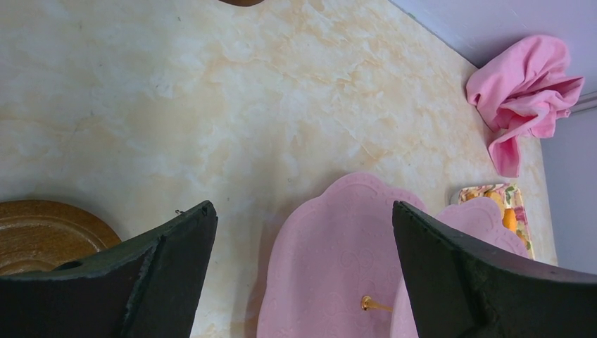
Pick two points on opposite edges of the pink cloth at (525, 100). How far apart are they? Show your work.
Real size ~ 17.3 cm
Edge pixels: (495, 58), (551, 136)
Size in pixels = sqrt((551 - 495)**2 + (136 - 58)**2) = 96 px
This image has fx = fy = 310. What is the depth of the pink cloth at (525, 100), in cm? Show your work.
Depth = focal length * real size / size in pixels = 310 * 17.3 / 96 = 55.9 cm
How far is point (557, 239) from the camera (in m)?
0.674
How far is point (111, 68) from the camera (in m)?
0.224
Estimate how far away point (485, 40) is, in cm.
54.9
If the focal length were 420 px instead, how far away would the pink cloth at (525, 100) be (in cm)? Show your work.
Depth = focal length * real size / size in pixels = 420 * 17.3 / 96 = 75.7 cm
